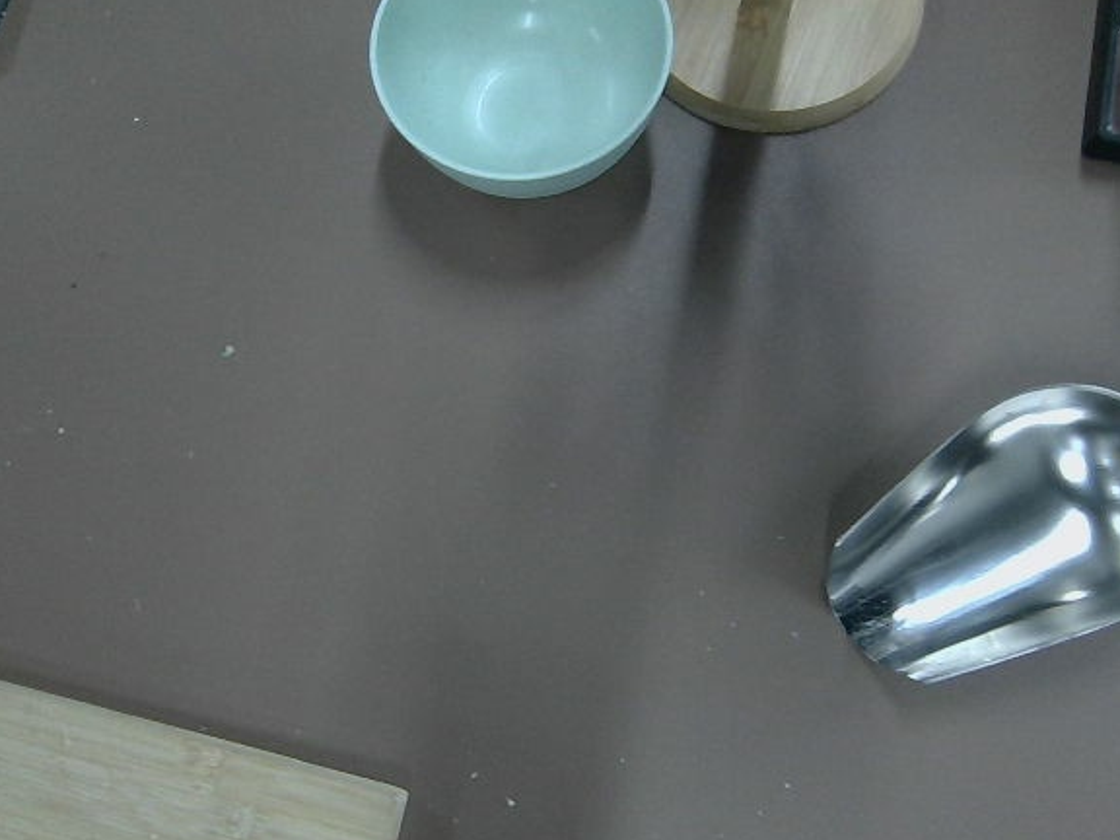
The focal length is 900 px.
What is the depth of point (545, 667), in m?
0.399
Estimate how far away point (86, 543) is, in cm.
42.1
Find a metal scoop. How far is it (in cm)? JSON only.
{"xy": [1052, 518], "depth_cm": 37.4}
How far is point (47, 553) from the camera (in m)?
0.422
